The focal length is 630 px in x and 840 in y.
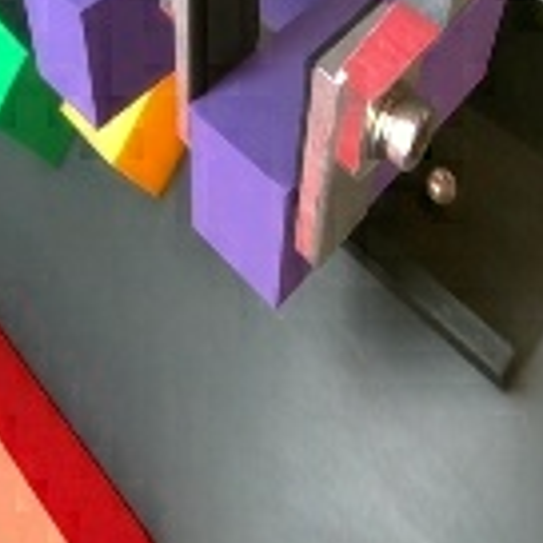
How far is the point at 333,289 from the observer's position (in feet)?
0.815

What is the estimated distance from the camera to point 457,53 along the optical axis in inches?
7.46

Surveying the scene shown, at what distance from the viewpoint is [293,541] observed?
0.778 feet

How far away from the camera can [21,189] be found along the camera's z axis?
31.8cm

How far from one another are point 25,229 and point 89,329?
0.196ft

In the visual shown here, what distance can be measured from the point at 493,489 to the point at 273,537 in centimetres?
8.1

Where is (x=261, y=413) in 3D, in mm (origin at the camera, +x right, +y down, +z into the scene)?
(-4, 43, 250)

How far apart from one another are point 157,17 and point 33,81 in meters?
0.106

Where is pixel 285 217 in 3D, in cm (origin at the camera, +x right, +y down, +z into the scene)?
(0.3, -0.9, 15.0)

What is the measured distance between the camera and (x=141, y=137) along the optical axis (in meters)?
0.258

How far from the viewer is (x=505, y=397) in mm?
220

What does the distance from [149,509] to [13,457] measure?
0.200 ft

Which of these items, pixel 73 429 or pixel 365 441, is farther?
pixel 73 429

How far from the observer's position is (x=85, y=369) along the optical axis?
11.21 inches

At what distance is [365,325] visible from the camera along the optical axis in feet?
0.793

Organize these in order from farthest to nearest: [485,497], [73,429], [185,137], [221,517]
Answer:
[73,429] → [221,517] → [485,497] → [185,137]

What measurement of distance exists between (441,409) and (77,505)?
0.454ft

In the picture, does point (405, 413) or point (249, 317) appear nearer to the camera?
point (405, 413)

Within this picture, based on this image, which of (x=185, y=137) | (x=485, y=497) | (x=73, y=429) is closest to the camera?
(x=185, y=137)

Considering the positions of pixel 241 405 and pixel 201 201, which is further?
pixel 241 405

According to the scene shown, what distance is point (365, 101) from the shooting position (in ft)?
0.392

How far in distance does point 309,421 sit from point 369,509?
0.033 meters

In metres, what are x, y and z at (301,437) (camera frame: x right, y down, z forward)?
(0.011, 0.048, 0.243)
